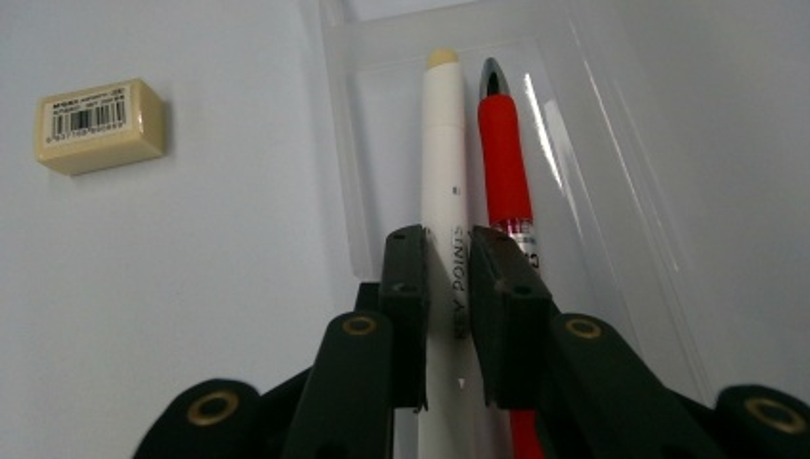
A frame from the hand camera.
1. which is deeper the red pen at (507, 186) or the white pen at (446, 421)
red pen
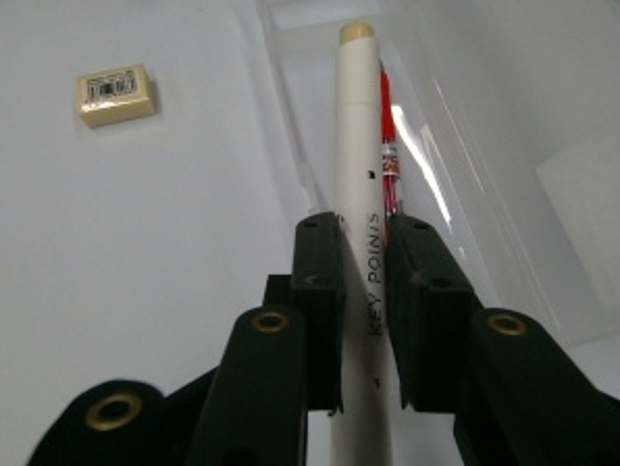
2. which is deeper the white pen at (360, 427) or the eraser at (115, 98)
eraser
